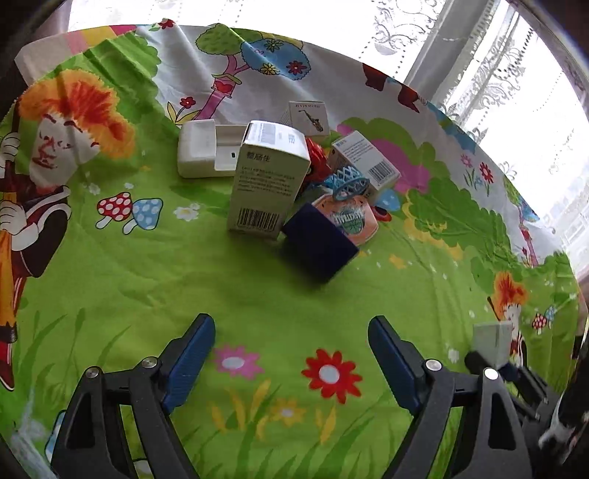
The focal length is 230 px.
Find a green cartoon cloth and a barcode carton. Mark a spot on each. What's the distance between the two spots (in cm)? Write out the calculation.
Green cartoon cloth: at (115, 250), depth ≈ 12.2 cm
Barcode carton: at (272, 158), depth ≈ 11.6 cm
Difference in the image plane ≈ 12.1 cm
Depth difference = 12.2 − 11.6 = 0.6 cm
Distance = √(difference in the image plane² + depth difference²) = √(12.1² + 0.6²) = 12.1 cm
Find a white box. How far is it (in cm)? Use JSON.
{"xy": [207, 147], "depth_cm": 17.3}
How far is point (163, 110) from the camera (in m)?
0.168
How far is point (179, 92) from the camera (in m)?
0.185
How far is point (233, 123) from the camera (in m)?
0.212
